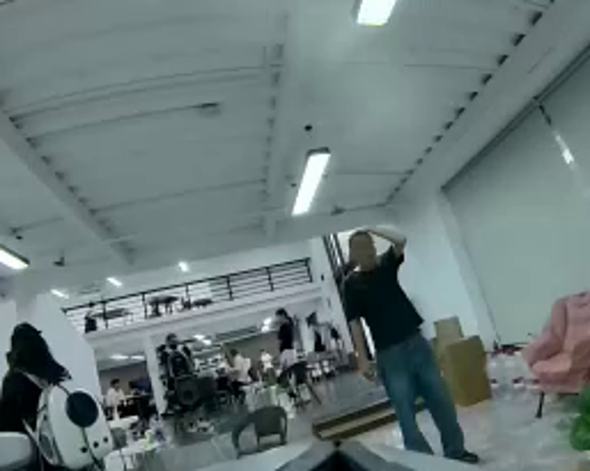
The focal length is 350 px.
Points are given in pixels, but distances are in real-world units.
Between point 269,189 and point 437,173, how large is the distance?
192.4 cm

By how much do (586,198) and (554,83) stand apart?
1.013m

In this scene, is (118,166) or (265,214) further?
(265,214)

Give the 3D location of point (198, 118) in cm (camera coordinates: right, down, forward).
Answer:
(-72.3, -87.3, 252.5)

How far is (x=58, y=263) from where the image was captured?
10.988 feet

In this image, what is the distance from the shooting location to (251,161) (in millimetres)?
3243

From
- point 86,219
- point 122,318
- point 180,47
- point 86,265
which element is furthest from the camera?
point 122,318

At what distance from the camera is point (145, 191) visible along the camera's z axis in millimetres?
3202

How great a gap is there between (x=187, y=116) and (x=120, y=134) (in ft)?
1.677

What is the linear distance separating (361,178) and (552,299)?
2471 mm

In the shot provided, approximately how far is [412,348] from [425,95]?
2.171 m

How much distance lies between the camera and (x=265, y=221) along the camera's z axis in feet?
14.615

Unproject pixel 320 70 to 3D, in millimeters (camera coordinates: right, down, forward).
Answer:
(160, -1173, 2346)

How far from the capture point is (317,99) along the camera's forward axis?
264.2cm

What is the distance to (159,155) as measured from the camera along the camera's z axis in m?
2.775

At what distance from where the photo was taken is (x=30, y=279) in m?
3.835

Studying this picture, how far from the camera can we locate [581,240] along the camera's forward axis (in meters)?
2.312

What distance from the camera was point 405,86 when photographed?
268.5 centimetres

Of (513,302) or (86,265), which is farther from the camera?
(86,265)

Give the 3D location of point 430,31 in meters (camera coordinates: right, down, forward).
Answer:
(0.911, -1.457, 2.151)

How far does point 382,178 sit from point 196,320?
348.7 centimetres

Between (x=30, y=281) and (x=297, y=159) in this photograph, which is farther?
(x=30, y=281)

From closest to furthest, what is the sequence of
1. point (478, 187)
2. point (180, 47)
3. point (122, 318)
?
1. point (180, 47)
2. point (478, 187)
3. point (122, 318)
